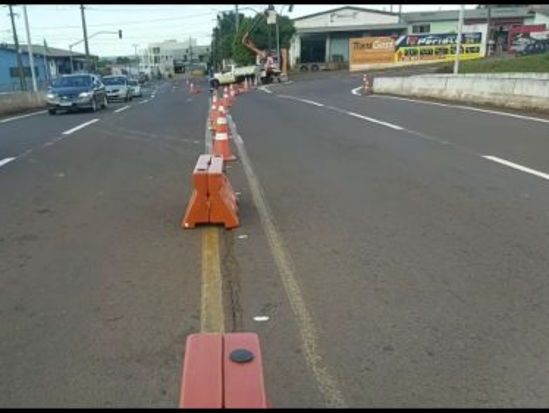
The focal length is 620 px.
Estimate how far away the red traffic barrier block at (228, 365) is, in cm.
234.4
